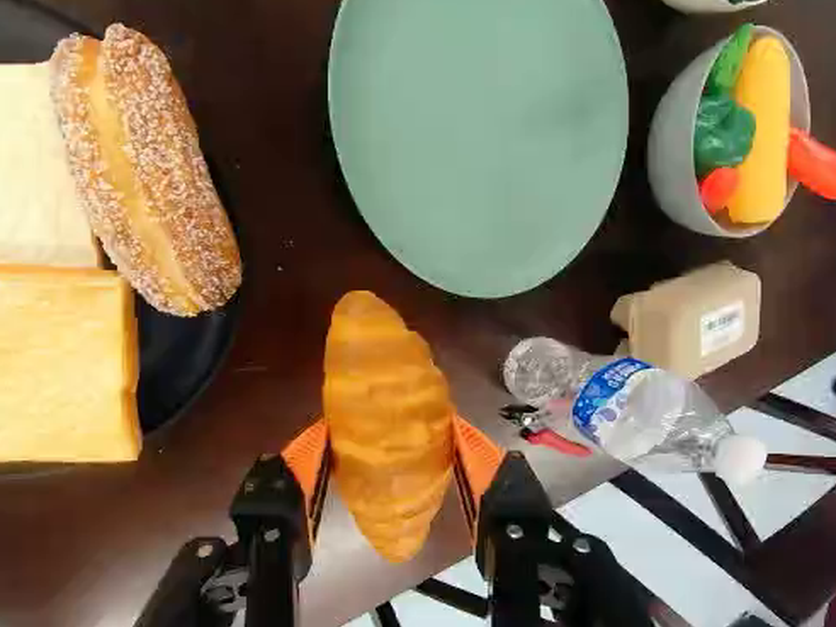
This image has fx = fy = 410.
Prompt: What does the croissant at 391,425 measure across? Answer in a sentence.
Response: It's about 5.6 centimeters across.

